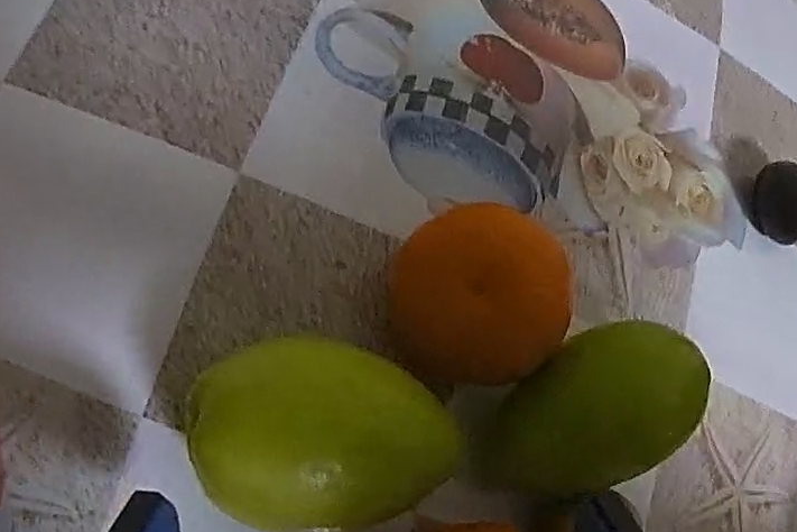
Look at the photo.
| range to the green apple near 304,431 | 118 millimetres |
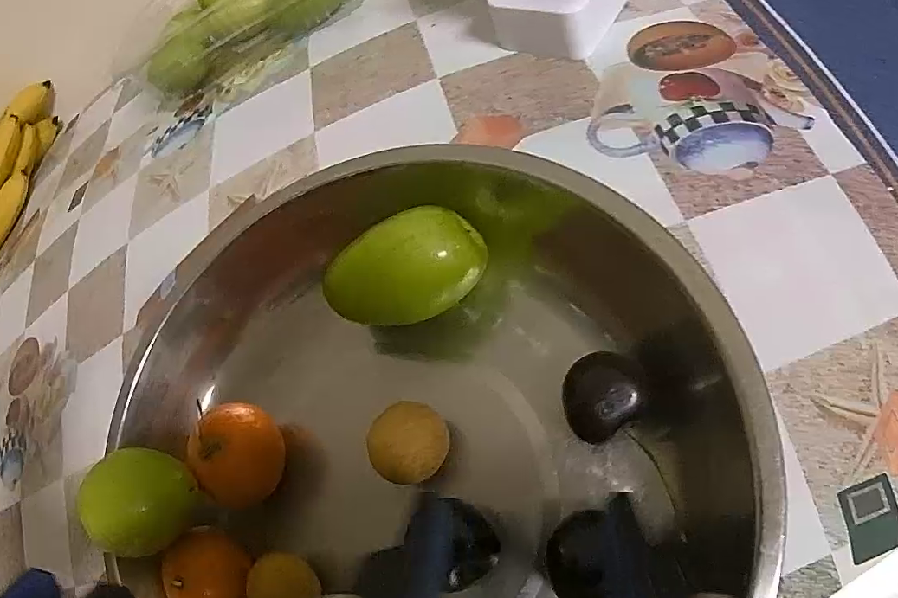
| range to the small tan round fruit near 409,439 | 152 millimetres |
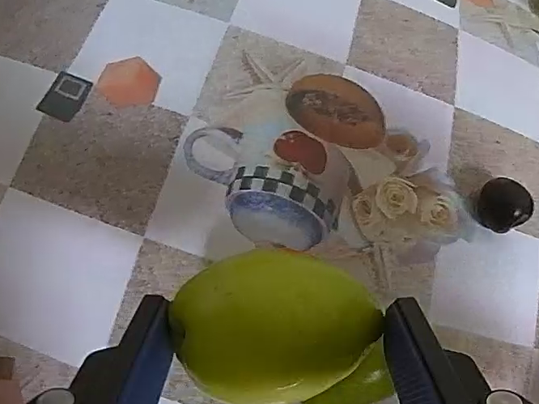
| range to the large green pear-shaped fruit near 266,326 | 103 millimetres |
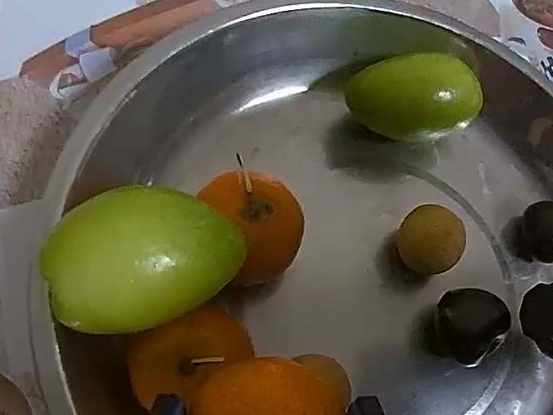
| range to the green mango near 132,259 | 121 millimetres |
